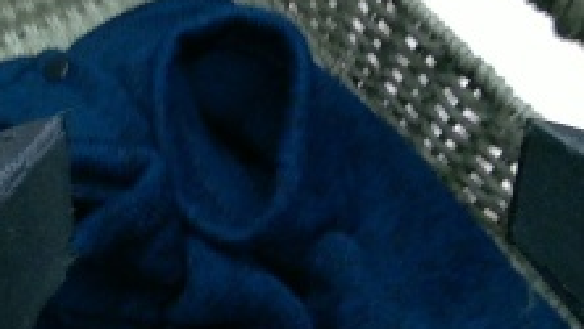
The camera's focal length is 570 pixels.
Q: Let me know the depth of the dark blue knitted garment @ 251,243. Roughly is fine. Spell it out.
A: seventeen centimetres
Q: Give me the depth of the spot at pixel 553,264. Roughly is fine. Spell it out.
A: nine centimetres
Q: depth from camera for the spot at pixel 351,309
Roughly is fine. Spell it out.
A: seventeen centimetres
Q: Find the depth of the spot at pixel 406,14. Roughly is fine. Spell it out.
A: nineteen centimetres
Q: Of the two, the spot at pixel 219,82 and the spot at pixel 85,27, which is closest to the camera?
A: the spot at pixel 219,82
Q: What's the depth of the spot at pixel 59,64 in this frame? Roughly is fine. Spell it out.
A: twenty centimetres
